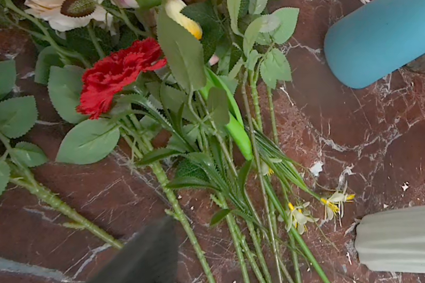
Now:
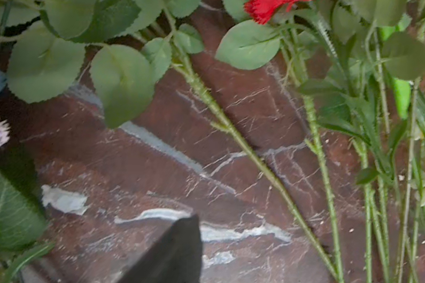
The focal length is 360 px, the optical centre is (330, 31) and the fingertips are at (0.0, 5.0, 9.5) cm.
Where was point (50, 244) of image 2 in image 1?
out of view
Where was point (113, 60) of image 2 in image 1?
out of view
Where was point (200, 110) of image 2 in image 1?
[52, 218]
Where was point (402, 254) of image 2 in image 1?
out of view
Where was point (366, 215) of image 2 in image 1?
[240, 259]
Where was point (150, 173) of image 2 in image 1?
out of view
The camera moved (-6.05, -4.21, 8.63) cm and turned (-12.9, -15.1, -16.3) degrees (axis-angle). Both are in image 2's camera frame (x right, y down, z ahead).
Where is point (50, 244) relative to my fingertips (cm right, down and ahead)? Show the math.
Match in image 1: out of view, so can't triangulate
Depth ≈ 17.9 cm
Right of the camera ≈ -14.0 cm
Down from the camera ≈ 10.0 cm
Offset = (right, down, depth) - fingertips = (-14.0, 10.0, 17.9) - (0.0, 5.0, 9.5) = (-14.0, 5.0, 8.4) cm
Between the fingers? no
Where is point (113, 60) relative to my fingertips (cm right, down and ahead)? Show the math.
Match in image 1: out of view, so can't triangulate
Depth ≈ 21.4 cm
Right of the camera = (x - centre x) · depth / focal length = (113 - 330) · 21.4 / 360 = -12.9 cm
Down from the camera = (y - centre y) · depth / focal length = (60 - 31) · 21.4 / 360 = 1.7 cm
Offset = (right, down, depth) - fingertips = (-12.9, 1.7, 21.4) - (0.0, 5.0, 9.5) = (-12.9, -3.3, 11.9) cm
Between the fingers? no
